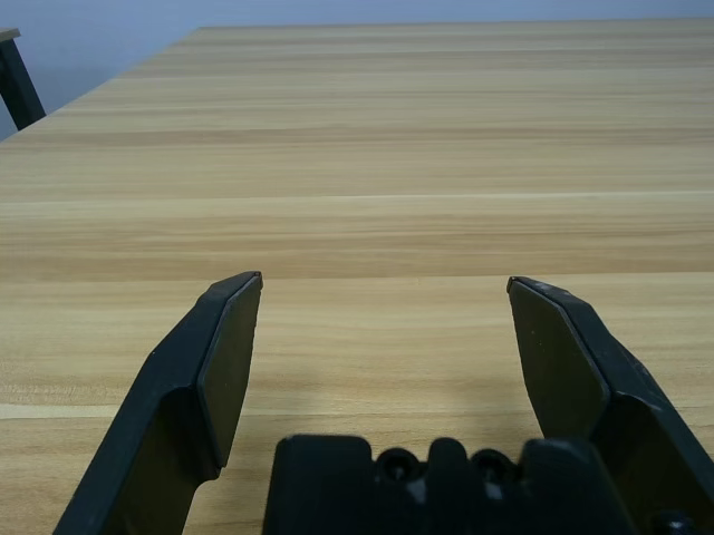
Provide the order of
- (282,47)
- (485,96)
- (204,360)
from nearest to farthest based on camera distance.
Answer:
(204,360)
(485,96)
(282,47)

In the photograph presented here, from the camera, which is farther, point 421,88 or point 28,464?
point 421,88

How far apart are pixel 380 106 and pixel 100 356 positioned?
383mm

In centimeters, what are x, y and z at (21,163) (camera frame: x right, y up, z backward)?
(-27.9, 8.9, -36.2)

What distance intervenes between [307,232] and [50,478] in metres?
0.171

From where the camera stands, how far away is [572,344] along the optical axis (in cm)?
8.8

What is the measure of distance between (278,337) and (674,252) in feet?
0.722

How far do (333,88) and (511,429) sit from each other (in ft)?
1.548

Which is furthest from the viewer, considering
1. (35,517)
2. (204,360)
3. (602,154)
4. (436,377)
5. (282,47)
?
(282,47)

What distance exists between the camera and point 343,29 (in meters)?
0.772

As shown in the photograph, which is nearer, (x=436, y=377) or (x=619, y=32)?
(x=436, y=377)

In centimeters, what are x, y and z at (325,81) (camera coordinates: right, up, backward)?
(-4.1, 23.7, -55.0)

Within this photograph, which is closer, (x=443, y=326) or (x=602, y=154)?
(x=443, y=326)

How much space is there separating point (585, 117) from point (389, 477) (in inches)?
18.47

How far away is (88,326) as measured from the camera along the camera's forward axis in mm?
203

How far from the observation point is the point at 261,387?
17.4 cm

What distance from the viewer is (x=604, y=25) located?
754 mm

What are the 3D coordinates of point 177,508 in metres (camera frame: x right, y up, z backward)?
(-0.032, -0.042, -0.077)

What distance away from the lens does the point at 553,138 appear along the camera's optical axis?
1.278ft

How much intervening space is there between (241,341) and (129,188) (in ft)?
0.891

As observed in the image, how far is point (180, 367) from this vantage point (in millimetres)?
80

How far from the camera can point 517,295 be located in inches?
4.56

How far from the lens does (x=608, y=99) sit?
0.482m
